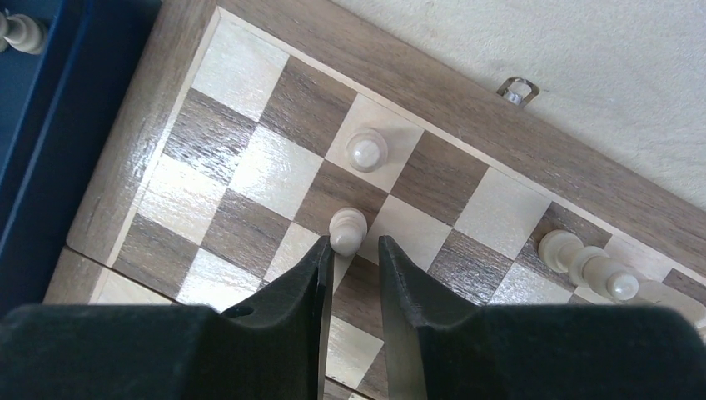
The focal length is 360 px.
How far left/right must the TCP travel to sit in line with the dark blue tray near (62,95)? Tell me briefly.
Should be 10.0 centimeters to the left.
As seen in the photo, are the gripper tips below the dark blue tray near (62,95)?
Yes.
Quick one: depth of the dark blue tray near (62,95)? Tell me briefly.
Depth: 12.2 centimeters.
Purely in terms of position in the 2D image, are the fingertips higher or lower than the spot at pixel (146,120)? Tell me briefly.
In the 2D image, the fingertips appear lower than the spot at pixel (146,120).
